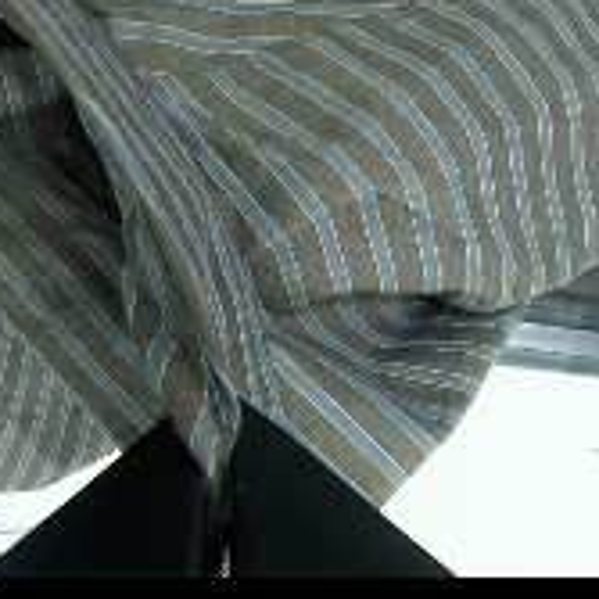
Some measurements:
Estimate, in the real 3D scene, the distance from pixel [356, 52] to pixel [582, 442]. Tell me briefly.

approx 237 mm

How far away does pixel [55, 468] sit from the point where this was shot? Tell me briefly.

About 365 mm from the camera.

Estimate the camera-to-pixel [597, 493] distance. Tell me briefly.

Estimated at 431 mm.

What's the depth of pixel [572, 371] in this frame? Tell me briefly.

Close to 401 mm.

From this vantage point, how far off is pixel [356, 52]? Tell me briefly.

I'd estimate 283 mm.

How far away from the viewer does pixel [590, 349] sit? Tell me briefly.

The camera is 397 mm from pixel [590, 349].

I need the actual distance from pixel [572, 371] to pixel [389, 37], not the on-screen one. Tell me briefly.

About 195 mm.

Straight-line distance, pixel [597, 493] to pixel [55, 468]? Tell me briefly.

About 269 mm.

